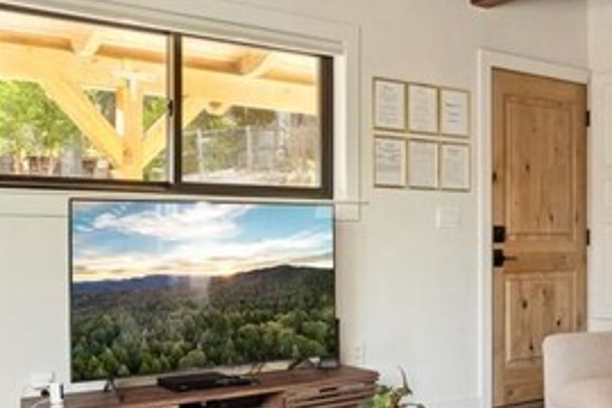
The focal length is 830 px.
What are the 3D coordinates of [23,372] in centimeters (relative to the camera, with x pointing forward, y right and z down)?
(341, -113, 68)

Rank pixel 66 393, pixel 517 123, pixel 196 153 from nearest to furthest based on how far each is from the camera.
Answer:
pixel 66 393 < pixel 196 153 < pixel 517 123

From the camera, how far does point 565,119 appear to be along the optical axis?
5353 millimetres

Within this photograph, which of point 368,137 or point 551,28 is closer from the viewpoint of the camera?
point 368,137

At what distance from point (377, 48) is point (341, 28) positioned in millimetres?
256

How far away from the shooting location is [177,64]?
3.96 meters

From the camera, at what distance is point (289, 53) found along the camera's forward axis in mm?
4301

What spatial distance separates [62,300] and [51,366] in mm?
272

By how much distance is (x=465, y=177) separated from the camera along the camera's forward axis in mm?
4815

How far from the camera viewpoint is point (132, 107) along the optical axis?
3.86 meters

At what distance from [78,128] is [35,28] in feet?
1.47

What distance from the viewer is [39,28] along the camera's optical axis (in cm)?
364

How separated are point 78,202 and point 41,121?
0.51m

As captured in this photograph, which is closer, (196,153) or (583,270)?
(196,153)

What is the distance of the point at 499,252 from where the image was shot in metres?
4.98

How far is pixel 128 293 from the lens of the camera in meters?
3.41

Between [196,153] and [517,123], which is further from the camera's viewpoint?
[517,123]

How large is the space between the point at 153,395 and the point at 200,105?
4.74 feet

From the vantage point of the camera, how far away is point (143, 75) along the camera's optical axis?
3897mm

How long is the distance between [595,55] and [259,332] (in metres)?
3.16

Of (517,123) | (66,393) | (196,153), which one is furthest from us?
(517,123)

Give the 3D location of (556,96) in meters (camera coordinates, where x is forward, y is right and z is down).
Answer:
(5.31, 1.62, -0.69)

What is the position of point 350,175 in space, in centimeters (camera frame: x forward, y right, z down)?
(434, 24, -15)
